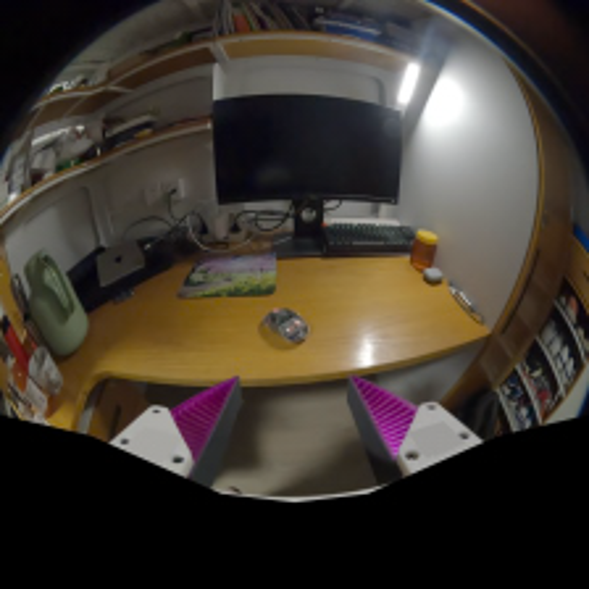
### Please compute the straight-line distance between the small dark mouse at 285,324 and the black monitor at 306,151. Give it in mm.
471 mm

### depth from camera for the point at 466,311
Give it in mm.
499 mm

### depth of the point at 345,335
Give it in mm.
458 mm

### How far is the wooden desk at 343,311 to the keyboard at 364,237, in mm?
325 mm

